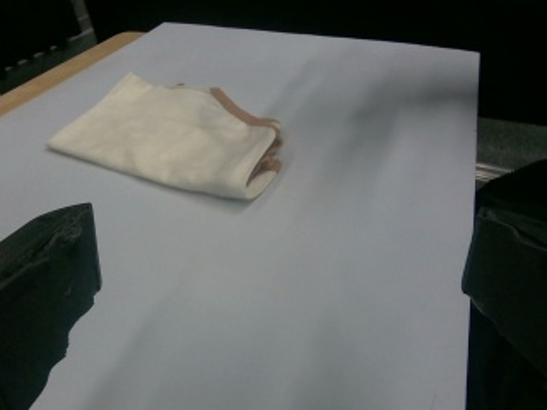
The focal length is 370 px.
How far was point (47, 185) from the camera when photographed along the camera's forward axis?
31.6 cm

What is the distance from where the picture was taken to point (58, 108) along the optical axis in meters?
0.420

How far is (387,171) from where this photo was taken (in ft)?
1.070

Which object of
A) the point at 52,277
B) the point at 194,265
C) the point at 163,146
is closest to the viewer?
the point at 52,277

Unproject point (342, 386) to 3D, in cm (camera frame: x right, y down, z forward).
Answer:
(3.5, 9.4, 19.4)

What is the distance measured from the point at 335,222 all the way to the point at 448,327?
0.326 ft

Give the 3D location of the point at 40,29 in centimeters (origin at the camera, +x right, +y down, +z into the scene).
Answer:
(-138.0, -103.9, 206.9)

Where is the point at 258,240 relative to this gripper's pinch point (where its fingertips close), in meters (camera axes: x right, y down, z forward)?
(-0.013, 0.019, 0.155)

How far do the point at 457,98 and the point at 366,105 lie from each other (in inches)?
3.92

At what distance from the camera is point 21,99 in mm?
482

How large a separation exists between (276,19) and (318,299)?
1.060m

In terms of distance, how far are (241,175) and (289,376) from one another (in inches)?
5.82

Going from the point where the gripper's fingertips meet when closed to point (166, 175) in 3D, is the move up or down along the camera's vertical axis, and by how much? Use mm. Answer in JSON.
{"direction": "up", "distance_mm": 32}

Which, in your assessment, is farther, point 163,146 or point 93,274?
point 163,146

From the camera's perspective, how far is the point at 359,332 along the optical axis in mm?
216

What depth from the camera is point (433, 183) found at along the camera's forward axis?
0.313 m

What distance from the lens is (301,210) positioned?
29.0cm

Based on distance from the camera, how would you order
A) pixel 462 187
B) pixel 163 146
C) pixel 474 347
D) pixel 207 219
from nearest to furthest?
pixel 474 347
pixel 207 219
pixel 462 187
pixel 163 146

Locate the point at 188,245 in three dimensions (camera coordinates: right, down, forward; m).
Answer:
(-0.062, 0.029, 0.264)

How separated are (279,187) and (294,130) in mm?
89

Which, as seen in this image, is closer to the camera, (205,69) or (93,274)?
(93,274)

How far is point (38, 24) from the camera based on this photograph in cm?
204.7

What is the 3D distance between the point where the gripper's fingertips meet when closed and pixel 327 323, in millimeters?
128

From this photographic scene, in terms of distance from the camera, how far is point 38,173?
1.080 ft

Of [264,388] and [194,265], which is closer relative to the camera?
[264,388]

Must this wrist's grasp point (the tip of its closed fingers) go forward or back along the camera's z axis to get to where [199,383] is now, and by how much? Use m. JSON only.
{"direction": "forward", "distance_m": 0.081}

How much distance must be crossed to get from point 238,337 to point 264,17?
3.596 feet
